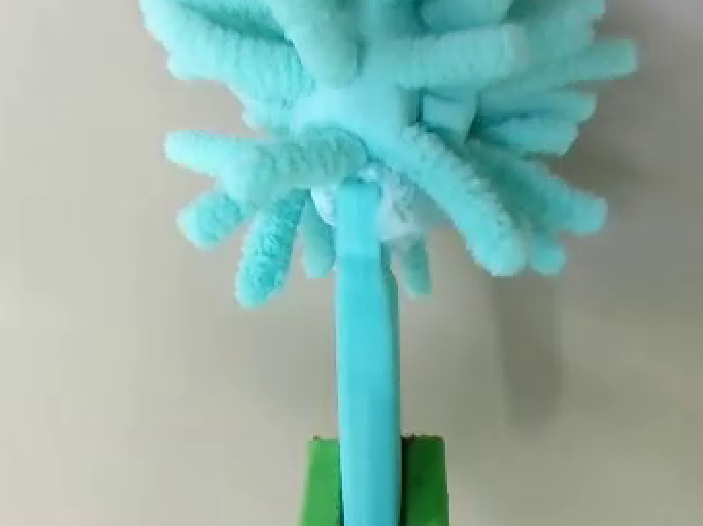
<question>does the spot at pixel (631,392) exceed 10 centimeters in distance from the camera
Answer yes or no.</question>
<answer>Yes.</answer>
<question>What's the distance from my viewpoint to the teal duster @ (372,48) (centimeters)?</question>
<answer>9.9 centimeters.</answer>
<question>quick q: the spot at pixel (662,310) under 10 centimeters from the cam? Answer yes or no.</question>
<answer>No.</answer>
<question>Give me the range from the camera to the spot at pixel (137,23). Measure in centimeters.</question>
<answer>24.0 centimeters.</answer>
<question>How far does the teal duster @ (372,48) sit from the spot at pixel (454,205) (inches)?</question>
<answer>1.0 inches.</answer>
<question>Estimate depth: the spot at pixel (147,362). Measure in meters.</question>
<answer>0.265 meters.</answer>
